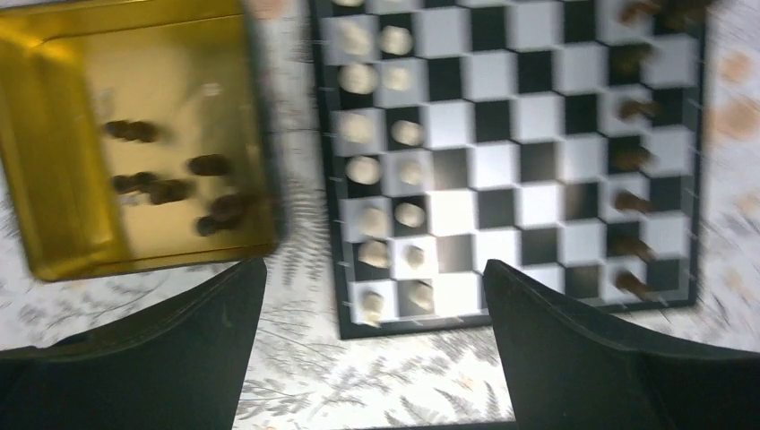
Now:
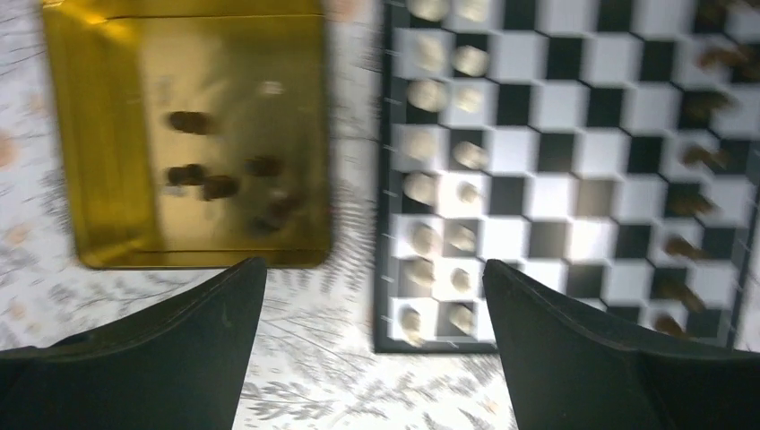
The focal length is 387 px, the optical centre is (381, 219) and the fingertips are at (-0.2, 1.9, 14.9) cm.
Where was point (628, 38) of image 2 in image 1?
[548, 2]
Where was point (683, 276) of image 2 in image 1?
[636, 230]
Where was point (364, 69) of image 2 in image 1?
[297, 62]
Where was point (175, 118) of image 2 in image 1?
[121, 129]
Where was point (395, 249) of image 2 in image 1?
[348, 234]
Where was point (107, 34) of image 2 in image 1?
[47, 55]
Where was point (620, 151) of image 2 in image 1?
[556, 113]
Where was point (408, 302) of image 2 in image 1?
[367, 285]
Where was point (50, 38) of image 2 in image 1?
out of view
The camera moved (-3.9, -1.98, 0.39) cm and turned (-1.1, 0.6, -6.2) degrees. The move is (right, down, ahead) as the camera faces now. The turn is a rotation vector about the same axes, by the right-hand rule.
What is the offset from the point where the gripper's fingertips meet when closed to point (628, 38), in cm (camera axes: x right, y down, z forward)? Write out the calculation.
Match in image 1: (548, 2)
Lens distortion: small
With the camera's turn undone = (548, 2) rotated by (1.1, -0.6, 6.2) degrees = (568, 13)
Shift in x = 568 - 628 = -60 px
Pixels from centre = 568 - 381 = 187 px
Depth = (focal length * move right - pixels from centre * move ahead) / shift = (387 * (-3.9) - 187 * 0.39) / (-60) = (-1509.3 - 72.93) / (-60) = -1582.23 / (-60) = 26.4 cm
Right of the camera: about 17.1 cm
Down from the camera: about -12.5 cm
Offset = (right, down, depth) - fingertips = (17.1, -12.5, 26.4) - (-0.2, 1.9, 14.9) = (17.3, -14.4, 11.5) cm
If I closed now, would that point be between the fingertips? no
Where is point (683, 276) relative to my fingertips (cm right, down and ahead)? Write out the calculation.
Match in image 1: (636, 230)
Lens distortion: small
With the camera's turn undone = (636, 230) rotated by (1.1, -0.6, 6.2) degrees = (628, 250)
Shift in x = 628 - 683 = -55 px
Pixels from centre = 628 - 381 = 247 px
Depth = (focal length * move right - pixels from centre * move ahead) / shift = (387 * (-3.9) - 247 * 0.39) / (-55) = (-1509.3 - 96.33) / (-55) = -1605.63 / (-55) = 29.2 cm
Right of the camera: about 23.1 cm
Down from the camera: about 4.4 cm
Offset = (right, down, depth) - fingertips = (23.1, 4.4, 29.2) - (-0.2, 1.9, 14.9) = (23.3, 2.5, 14.3) cm
If I closed now, would that point be between the fingertips? no
